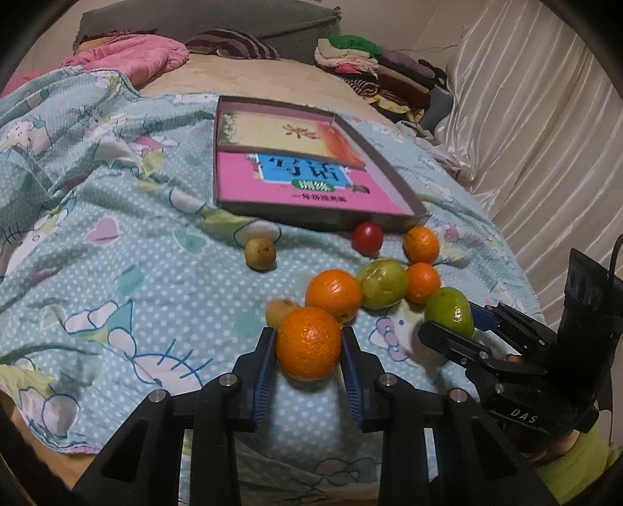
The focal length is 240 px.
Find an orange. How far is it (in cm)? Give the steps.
Position in the image: (308, 334)
Endpoints: (276, 344), (341, 344)
Span in pixels = 341 - 276 = 65 px
Physical span ≈ 3.1 cm
Distance from the camera = focal length · physical span / span in pixels = 240 · 3.1 / 65 = 11.4 cm
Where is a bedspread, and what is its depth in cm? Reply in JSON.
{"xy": [128, 289], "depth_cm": 11.8}
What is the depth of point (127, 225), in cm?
13.9
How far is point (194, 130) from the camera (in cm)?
24.9
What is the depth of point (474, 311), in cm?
16.8
